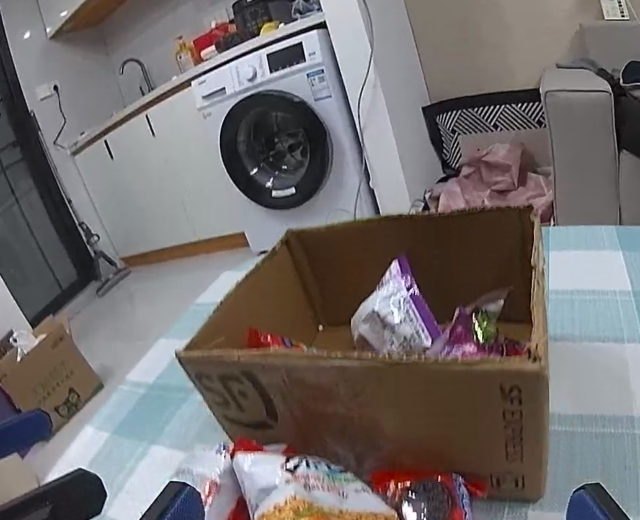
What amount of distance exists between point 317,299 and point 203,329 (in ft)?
0.46

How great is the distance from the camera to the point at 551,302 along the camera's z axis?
36.1cm

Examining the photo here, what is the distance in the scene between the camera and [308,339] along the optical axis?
39.5 centimetres

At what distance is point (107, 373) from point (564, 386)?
1.81 m

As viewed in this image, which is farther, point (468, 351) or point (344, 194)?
point (344, 194)

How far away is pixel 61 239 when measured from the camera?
8.499 feet

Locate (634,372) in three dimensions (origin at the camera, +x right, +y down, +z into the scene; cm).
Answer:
(22.7, 7.1, 25.4)

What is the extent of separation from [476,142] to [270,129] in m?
0.95

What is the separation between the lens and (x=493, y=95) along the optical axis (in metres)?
1.85

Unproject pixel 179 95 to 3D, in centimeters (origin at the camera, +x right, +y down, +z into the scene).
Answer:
(-70.0, -83.5, 200.5)

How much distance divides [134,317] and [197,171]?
79.1cm

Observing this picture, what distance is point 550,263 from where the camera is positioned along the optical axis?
16.48 inches

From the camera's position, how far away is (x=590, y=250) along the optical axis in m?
0.42

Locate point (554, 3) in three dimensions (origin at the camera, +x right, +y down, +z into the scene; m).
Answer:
(0.960, -1.243, 1.561)

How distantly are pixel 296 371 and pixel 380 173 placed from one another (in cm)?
162.2

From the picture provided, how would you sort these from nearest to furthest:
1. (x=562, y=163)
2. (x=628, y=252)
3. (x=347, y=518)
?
1. (x=347, y=518)
2. (x=628, y=252)
3. (x=562, y=163)

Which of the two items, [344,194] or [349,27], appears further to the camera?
[344,194]

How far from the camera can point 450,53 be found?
1.93 meters

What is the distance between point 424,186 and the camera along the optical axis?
1.92 meters

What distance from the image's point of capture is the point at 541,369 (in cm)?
15.7

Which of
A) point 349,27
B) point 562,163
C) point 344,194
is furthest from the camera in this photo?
point 344,194

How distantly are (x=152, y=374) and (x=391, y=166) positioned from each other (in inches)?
56.32

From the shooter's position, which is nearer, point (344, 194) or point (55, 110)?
point (344, 194)
